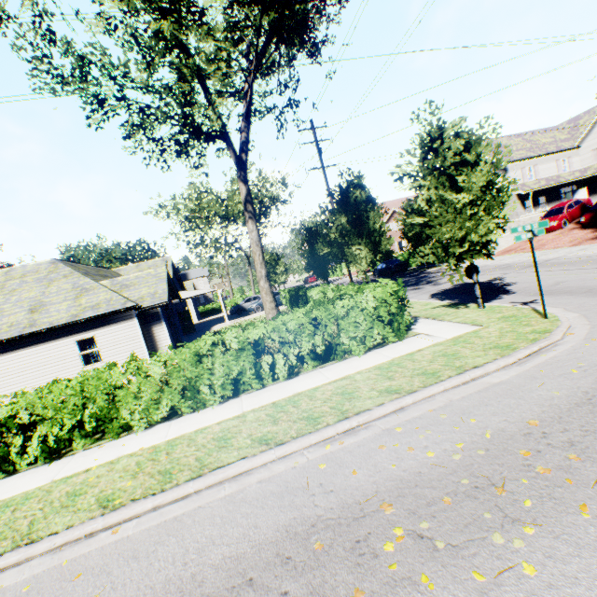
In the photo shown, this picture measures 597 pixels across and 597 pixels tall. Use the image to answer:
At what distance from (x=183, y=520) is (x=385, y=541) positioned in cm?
280

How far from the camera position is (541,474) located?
11.0 ft

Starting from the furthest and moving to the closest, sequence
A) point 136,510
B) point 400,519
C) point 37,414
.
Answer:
point 37,414 → point 136,510 → point 400,519

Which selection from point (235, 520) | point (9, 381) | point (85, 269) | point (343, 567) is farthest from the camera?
point (85, 269)

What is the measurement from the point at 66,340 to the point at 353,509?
1700 centimetres

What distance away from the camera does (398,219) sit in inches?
1089

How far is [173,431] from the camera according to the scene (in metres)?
6.92

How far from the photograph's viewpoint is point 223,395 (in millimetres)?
8617

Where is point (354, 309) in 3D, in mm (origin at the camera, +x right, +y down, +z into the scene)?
(1618, 313, 8703)

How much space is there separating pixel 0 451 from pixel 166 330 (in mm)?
10086

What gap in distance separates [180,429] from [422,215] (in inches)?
387

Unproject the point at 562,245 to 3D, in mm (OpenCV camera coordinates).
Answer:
(17463, -3493, 19781)

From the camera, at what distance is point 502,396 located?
5.04 meters

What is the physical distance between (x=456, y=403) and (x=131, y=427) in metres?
7.54

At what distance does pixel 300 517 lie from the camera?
3.67 m

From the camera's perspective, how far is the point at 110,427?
7.17 meters

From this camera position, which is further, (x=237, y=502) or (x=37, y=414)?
(x=37, y=414)

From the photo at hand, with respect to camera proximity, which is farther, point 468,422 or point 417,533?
point 468,422

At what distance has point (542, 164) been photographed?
109 ft

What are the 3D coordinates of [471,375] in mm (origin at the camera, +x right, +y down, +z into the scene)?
(3394, 1510, 5855)

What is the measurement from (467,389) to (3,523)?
331 inches

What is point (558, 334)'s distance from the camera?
658cm

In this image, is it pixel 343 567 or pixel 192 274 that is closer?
pixel 343 567
